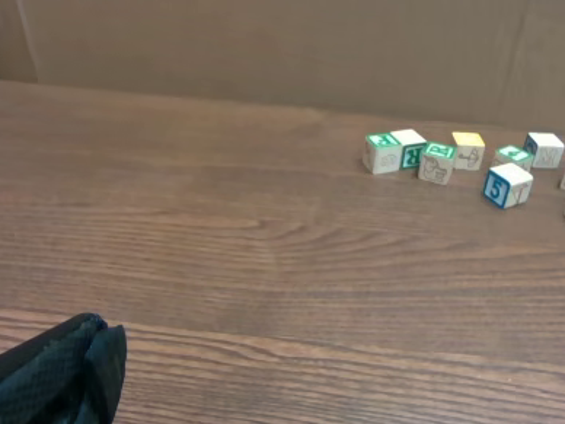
If the photo were rotated 360 degrees, which side would the cropped cube at (507, 188) end up on, left or right?
Answer:
Right
If one sentence says the green-edged cube at (436, 168) is not left of centre and another says the green-edged cube at (436, 168) is not right of centre, which sentence is correct, the second or the first?
Answer:
The first
